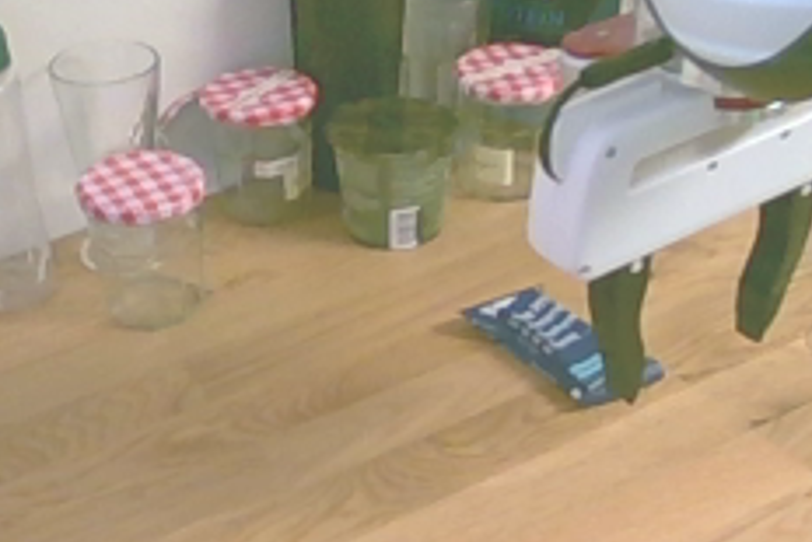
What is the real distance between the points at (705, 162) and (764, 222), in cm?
9.5
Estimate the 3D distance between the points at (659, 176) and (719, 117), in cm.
3.6
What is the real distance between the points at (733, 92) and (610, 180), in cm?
6.5
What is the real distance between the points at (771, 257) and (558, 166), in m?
0.169
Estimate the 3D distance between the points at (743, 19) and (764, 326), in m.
0.314
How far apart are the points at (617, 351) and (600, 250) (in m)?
0.090
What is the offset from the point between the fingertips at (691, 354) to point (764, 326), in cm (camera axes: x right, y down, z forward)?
3.9, -1.5, 0.3
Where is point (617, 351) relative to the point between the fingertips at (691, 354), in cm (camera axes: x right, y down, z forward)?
-4.7, -0.1, -3.3
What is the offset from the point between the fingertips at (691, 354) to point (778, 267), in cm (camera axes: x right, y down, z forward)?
3.7, -4.4, -2.1
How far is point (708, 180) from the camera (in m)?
0.622
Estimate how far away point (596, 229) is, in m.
0.602
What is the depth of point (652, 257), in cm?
64.2
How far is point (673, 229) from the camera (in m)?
0.628
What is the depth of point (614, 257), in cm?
61.8
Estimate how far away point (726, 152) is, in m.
0.619
